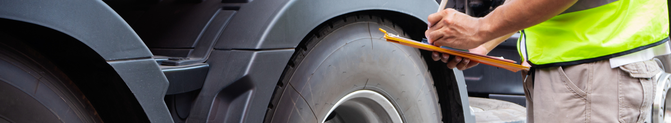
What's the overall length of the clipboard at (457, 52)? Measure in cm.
30.0cm.
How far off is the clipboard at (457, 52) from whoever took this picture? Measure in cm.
110.6cm.
